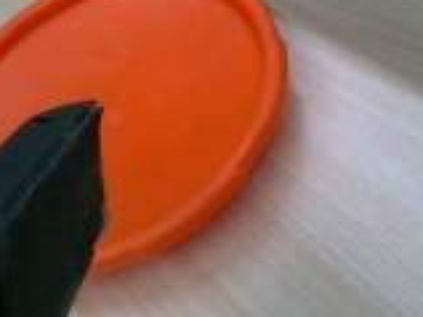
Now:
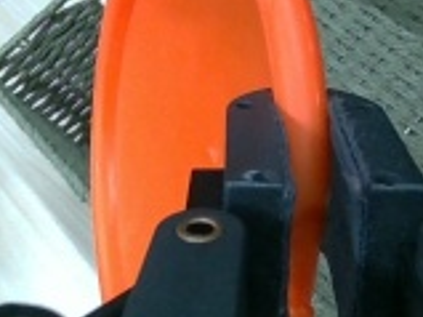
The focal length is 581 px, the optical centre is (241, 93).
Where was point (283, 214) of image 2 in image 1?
on the gripper
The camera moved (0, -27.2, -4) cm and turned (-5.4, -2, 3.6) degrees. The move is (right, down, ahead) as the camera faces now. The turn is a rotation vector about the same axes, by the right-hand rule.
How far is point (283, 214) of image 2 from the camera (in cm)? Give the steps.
In image 1: it moves with the camera, so can't triangulate
Depth by eye: about 7.3 cm
